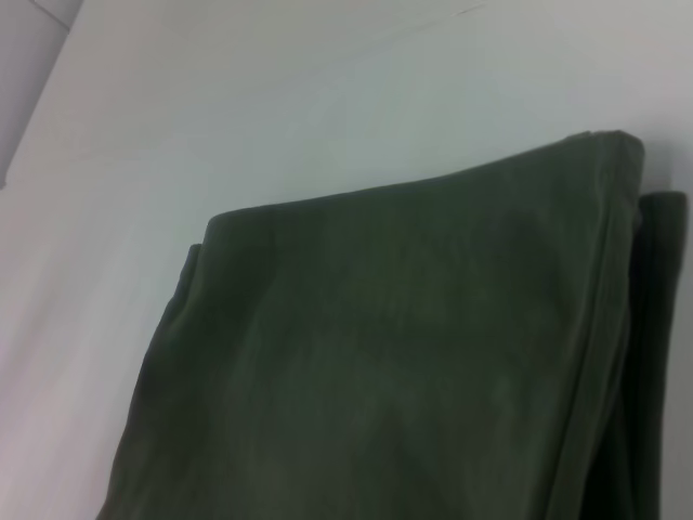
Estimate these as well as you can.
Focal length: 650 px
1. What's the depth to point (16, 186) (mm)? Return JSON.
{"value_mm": 688}
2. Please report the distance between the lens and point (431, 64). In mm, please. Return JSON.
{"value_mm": 344}
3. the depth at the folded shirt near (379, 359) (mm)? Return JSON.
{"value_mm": 242}
